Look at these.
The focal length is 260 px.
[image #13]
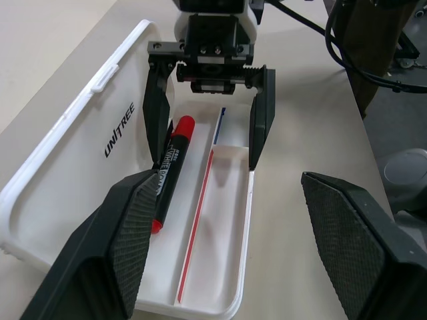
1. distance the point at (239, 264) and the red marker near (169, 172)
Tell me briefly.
My estimate is 91 millimeters.
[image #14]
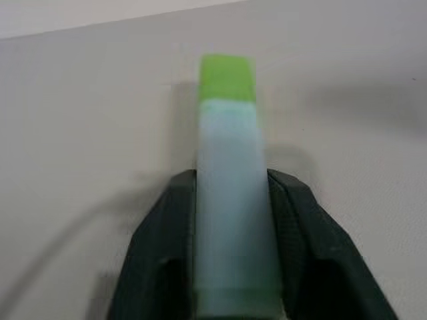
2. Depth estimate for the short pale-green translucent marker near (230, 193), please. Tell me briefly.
Roughly 89 millimeters.
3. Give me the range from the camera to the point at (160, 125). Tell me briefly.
126 millimeters, roughly.
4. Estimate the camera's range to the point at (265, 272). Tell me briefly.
That's 73 millimeters.
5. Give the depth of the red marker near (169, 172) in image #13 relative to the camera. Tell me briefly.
The red marker near (169, 172) in image #13 sits about 218 millimeters away.
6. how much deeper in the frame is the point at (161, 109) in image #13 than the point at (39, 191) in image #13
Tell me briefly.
The point at (161, 109) in image #13 sits 72 millimeters further back.
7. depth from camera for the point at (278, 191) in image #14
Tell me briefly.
Roughly 83 millimeters.
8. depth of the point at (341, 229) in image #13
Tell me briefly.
It's 73 millimeters away.
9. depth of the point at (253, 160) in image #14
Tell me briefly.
It's about 100 millimeters away.
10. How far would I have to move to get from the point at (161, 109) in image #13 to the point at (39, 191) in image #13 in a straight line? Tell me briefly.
My estimate is 100 millimeters.
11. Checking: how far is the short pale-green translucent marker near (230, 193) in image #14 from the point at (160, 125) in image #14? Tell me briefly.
Straight line: 56 millimeters.
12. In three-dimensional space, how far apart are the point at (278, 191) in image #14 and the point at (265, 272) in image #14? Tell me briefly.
Best guess: 25 millimeters.
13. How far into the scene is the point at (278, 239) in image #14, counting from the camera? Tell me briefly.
Maybe 77 millimeters.
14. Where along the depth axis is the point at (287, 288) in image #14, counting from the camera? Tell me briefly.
It's roughly 69 millimeters from the lens.
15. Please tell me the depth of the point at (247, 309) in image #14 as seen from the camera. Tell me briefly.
Depth: 69 millimeters.
